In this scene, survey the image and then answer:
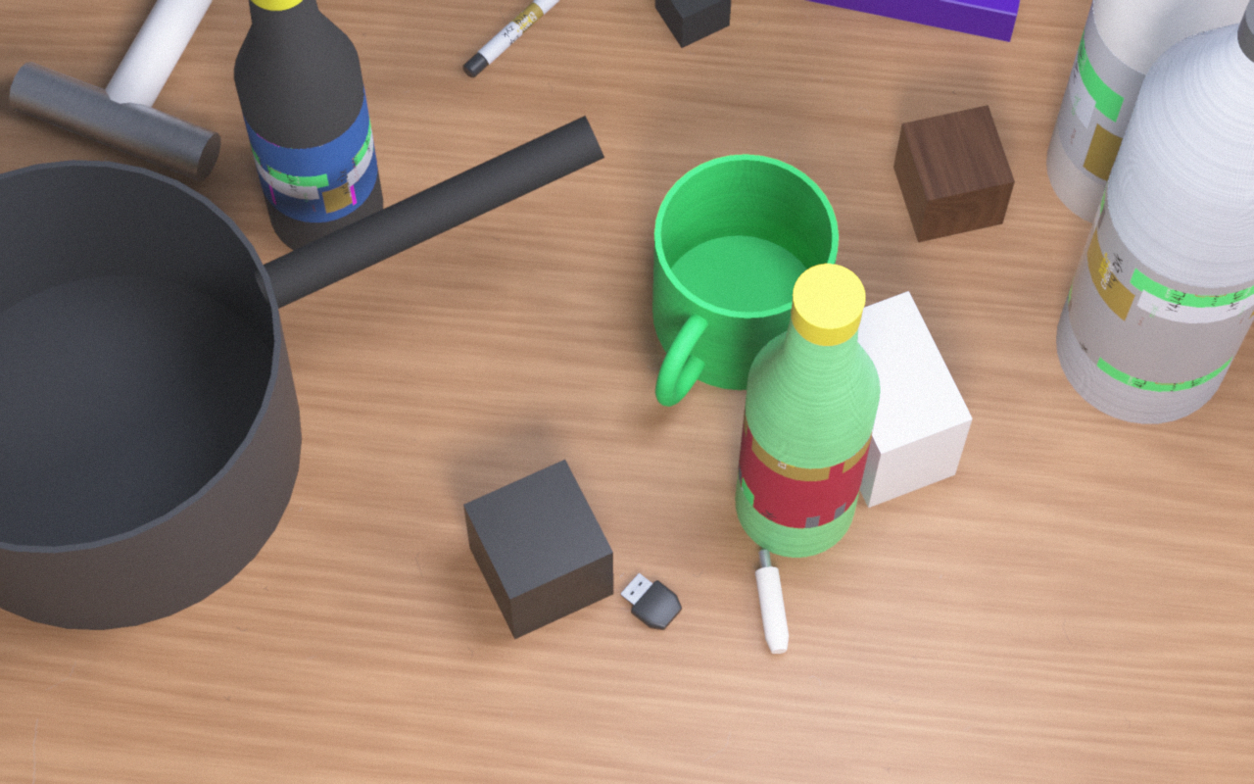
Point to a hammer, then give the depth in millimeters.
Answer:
(128, 97), 1370 millimeters

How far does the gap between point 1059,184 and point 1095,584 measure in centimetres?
21.7

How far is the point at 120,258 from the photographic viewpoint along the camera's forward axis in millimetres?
1333

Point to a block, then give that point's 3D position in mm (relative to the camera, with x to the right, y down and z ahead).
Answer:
(909, 404), at (135, 6, 1250)

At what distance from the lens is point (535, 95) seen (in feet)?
4.592

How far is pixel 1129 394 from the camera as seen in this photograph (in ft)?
4.253

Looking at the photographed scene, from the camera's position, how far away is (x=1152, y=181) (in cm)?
113.3

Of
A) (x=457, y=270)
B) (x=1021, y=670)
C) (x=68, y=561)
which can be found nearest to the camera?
(x=68, y=561)

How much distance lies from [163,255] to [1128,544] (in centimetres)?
50.3

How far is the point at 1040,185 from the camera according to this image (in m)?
1.378

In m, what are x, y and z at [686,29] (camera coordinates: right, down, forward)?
(0.032, -0.193, 1.397)

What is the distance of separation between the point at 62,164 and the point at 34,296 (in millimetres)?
117

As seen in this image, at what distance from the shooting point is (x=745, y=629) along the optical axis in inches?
50.31

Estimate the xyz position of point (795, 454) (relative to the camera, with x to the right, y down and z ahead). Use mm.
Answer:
(75, 28, 1176)

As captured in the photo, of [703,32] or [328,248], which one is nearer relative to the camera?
[328,248]

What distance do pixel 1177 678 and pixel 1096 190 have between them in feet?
0.830

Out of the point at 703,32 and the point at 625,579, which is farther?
the point at 703,32

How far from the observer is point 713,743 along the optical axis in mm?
1254

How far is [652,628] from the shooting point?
1.276m
